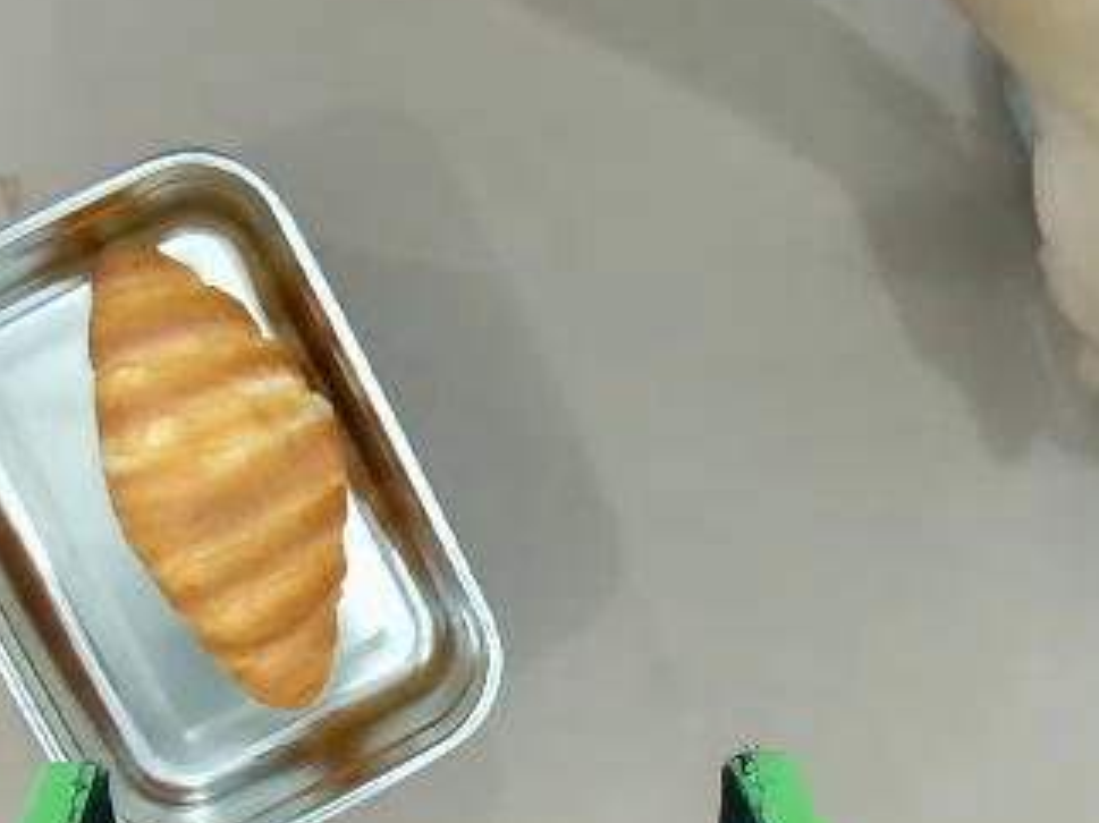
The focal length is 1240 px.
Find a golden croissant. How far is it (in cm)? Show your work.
Pixel: (222, 450)
Endpoints: (203, 281), (251, 693)
Apparent size = √((251 − 203)² + (693 − 281)²) = 415 px
Real size ≈ 12.2 cm
Distance from the camera = focal length × real size / apparent size = 1240 × 12.2 / 415 = 36.5 cm
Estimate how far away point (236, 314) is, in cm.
35.4
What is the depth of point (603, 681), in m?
0.400
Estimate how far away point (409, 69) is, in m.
0.384
